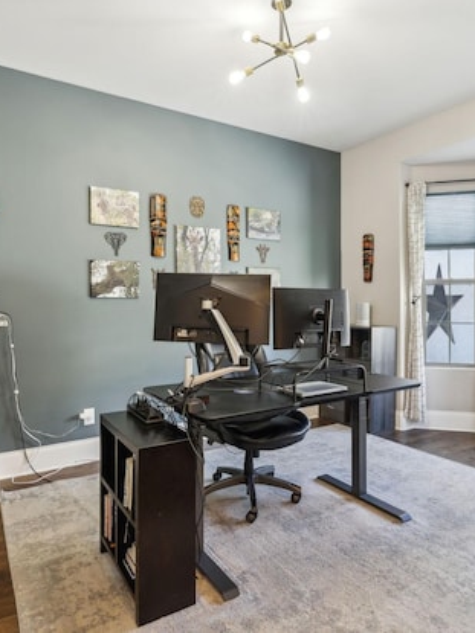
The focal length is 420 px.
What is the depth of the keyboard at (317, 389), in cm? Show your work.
Edge pixels: (282, 392), (346, 386)
Physical span ≈ 34.2 cm
Apparent span = √((346 − 282)² + (392 − 386)²) = 64 px
Distance = focal length × physical span ÷ apparent span = 420 × 34.2 ÷ 64 = 224.4 cm
